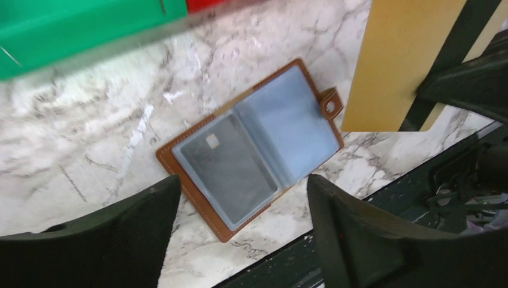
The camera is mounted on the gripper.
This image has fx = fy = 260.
Operator: Is the gap between the fingertips and the card holder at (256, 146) smaller than 5.5 cm?
Robot: nope
